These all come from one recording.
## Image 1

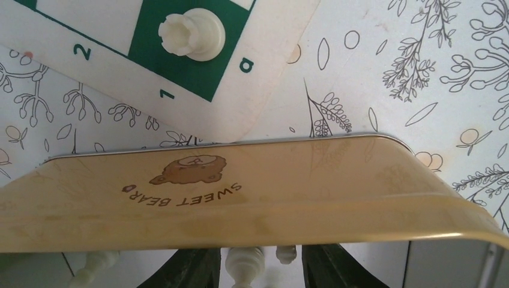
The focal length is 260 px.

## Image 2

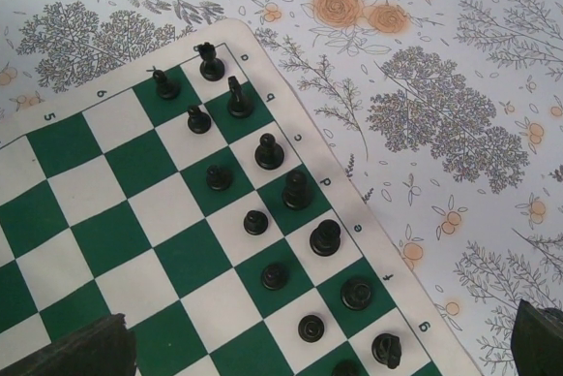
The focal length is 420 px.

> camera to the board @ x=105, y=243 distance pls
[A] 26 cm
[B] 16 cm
A
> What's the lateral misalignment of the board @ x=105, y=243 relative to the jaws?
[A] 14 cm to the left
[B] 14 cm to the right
A
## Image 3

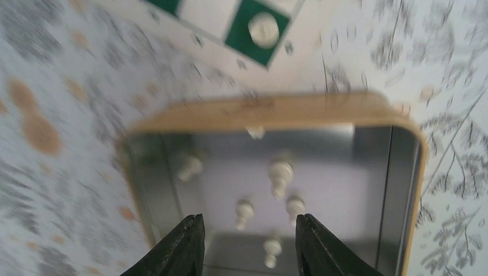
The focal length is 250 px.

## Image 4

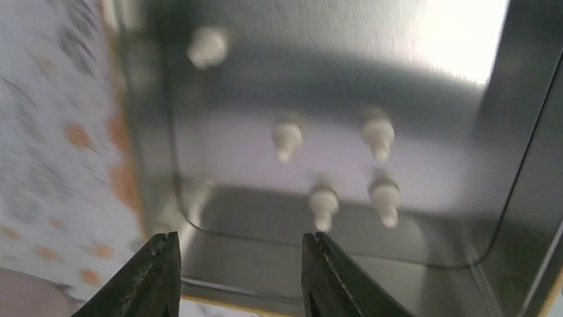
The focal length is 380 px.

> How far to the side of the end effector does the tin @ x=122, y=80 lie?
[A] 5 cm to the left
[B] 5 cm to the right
A
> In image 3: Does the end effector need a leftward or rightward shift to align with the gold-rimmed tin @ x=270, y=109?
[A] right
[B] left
A
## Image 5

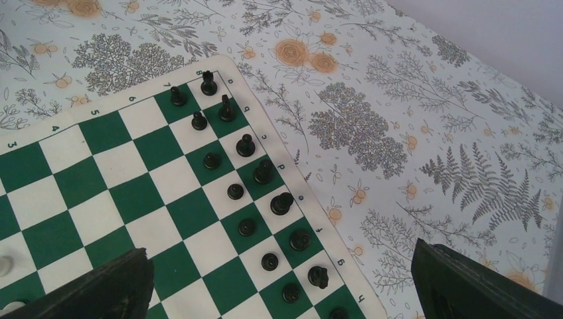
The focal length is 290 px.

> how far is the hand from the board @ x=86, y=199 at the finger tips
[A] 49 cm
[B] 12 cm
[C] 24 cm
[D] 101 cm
C
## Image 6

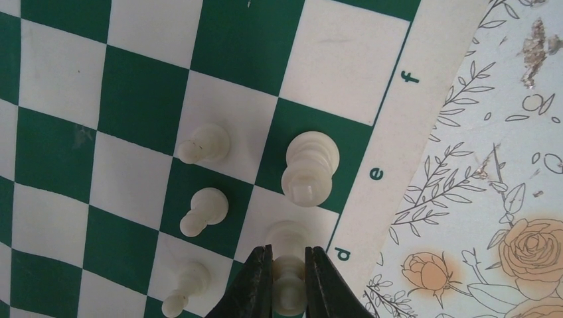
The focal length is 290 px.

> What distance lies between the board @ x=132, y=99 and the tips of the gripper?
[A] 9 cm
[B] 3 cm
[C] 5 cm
A
